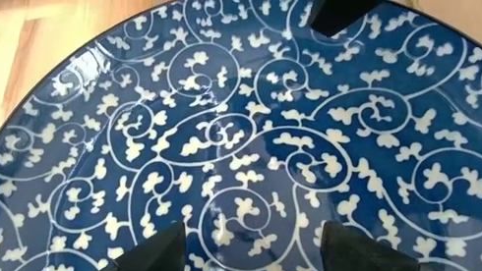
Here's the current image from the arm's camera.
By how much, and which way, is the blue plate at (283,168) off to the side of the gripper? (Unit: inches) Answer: 0.4 in to the right
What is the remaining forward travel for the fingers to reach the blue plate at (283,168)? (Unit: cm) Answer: 1.5 cm
